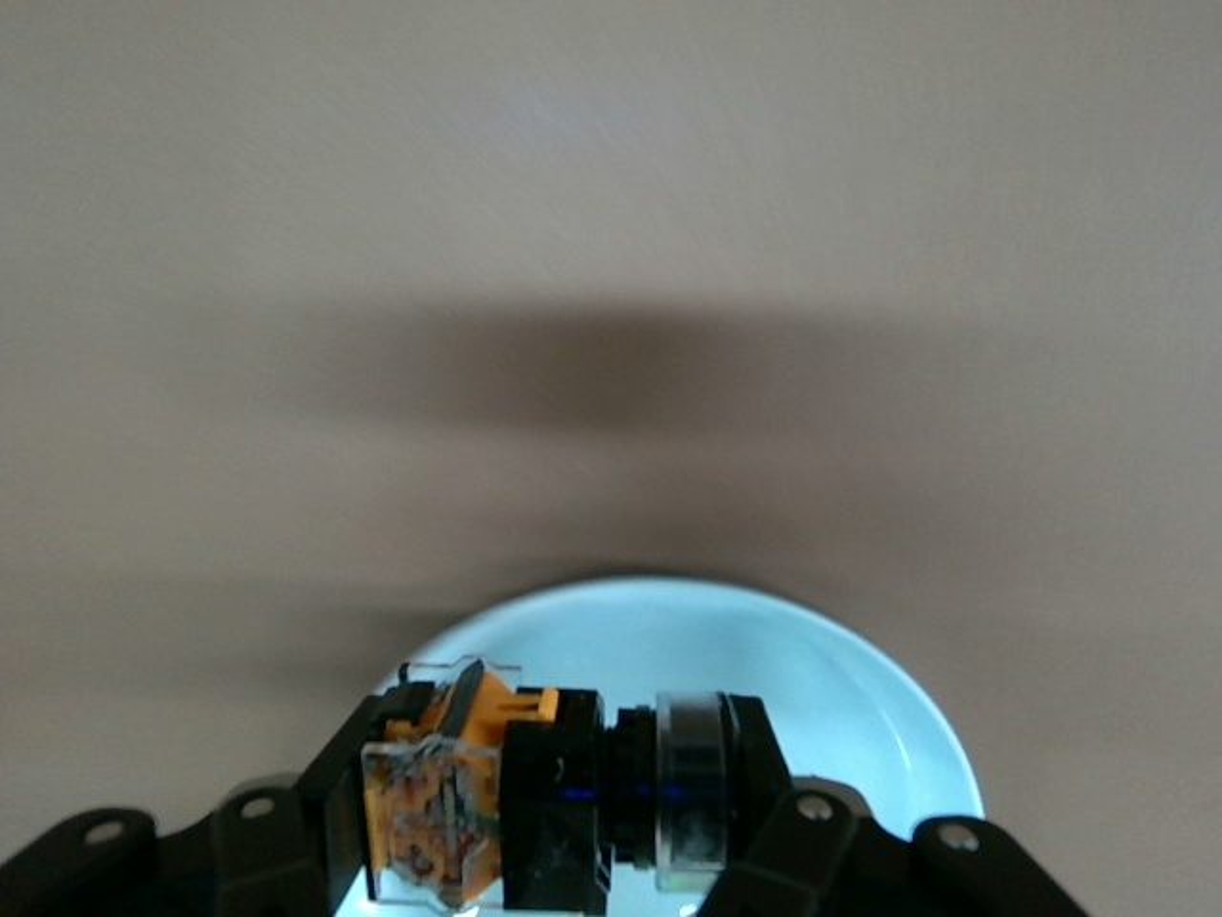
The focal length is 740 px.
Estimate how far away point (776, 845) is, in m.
0.101
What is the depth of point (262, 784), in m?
0.120
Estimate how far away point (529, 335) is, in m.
0.189
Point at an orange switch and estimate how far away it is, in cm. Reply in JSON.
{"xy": [449, 822], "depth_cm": 12.7}
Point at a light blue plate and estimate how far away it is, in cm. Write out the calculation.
Position in the image: (842, 688)
Edge pixels: (519, 600), (969, 764)
Span in the image = √((969 - 519)² + (764 - 600)²) = 479 px
Physical span ≈ 13.3 cm
Depth = focal length · physical span / span in the image = 740 · 13.3 / 479 = 20.5 cm
